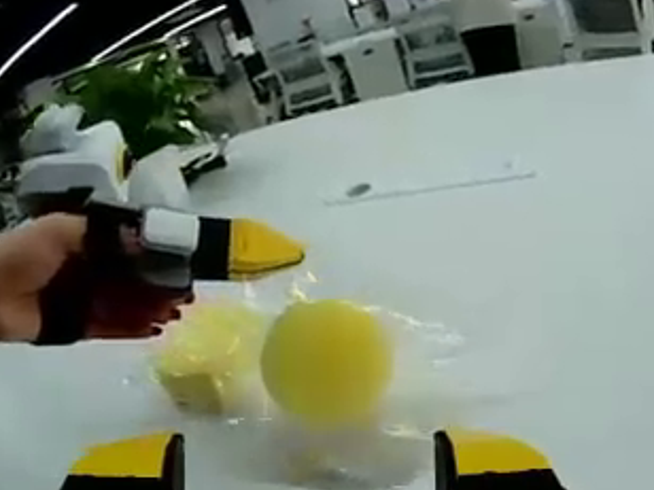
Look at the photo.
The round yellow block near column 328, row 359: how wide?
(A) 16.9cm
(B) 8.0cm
B
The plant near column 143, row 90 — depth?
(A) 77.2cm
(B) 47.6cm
A
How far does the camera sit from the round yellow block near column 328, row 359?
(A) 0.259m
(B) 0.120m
A
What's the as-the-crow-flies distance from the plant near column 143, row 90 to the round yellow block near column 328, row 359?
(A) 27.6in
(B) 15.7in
A
